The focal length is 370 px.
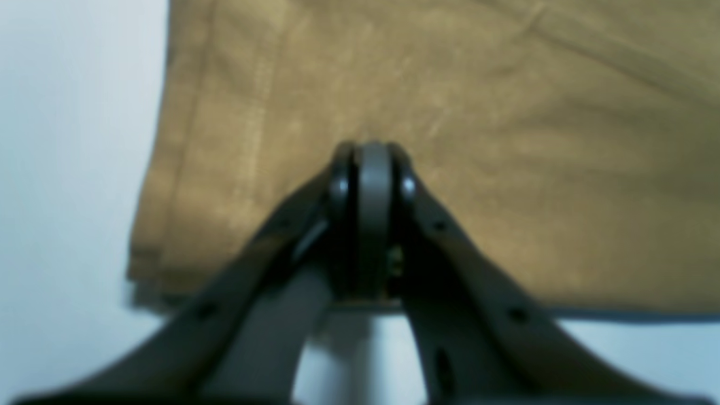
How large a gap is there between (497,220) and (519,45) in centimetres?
7.1

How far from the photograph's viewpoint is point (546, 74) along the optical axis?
14.6 centimetres

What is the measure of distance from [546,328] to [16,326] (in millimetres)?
151

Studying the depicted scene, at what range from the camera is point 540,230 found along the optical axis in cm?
14.1

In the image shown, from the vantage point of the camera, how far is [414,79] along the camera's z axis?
5.39 inches

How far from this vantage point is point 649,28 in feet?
0.531

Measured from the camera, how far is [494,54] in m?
0.144

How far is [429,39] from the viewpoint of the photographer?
5.52 inches

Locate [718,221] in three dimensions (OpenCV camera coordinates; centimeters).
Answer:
(15.7, 0.8, 15.8)

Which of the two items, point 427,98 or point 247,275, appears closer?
point 247,275

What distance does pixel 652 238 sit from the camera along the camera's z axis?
0.150 m

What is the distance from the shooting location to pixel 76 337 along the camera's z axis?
0.120 m

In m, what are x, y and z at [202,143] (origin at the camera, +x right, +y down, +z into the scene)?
(-0.051, -0.019, 0.120)

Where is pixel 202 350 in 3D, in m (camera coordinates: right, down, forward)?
(-0.023, 0.022, 0.055)

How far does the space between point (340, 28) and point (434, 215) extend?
8.4cm

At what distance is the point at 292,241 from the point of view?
0.267 ft

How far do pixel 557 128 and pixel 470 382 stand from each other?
0.116 m

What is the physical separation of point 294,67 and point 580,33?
0.388 feet

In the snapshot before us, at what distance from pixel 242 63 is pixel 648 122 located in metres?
0.165

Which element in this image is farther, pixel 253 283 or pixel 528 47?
pixel 528 47

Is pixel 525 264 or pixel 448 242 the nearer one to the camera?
pixel 448 242
